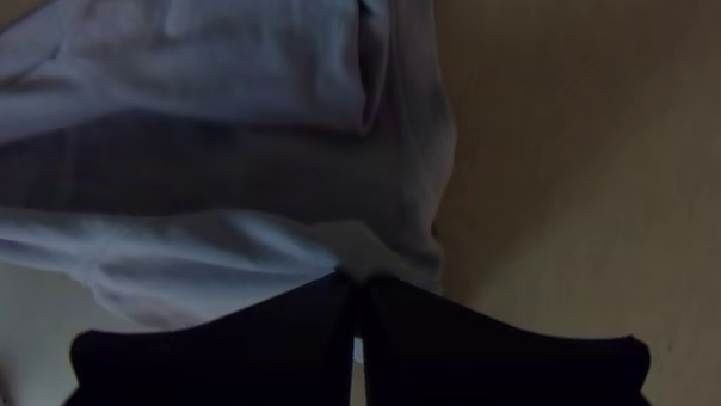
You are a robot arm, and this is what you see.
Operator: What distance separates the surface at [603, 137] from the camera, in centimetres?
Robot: About 18.3 cm
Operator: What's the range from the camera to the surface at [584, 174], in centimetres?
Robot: About 18.9 cm
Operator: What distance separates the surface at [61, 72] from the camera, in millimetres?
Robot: About 195 mm
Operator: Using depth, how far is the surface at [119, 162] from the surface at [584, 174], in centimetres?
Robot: About 25.5 cm
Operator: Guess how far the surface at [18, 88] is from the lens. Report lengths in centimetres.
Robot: About 20.5 cm
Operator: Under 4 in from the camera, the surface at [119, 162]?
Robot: No
